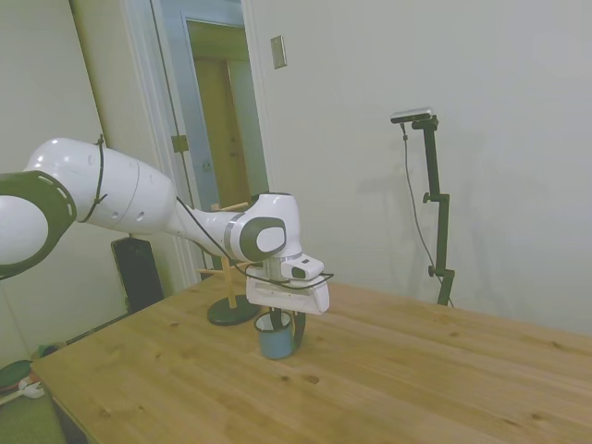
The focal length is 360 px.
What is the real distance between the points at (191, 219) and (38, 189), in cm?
32.3
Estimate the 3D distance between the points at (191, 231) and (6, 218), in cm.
36.0
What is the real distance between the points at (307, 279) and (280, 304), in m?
0.107
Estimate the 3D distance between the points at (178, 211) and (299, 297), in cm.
29.9
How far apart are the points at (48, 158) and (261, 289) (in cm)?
49.3
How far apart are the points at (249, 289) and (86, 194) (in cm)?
45.0
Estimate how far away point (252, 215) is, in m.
0.685
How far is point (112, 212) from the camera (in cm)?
48.3
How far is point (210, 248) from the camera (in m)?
0.733
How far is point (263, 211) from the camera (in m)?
0.703
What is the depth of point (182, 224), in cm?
68.2
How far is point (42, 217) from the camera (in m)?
0.378
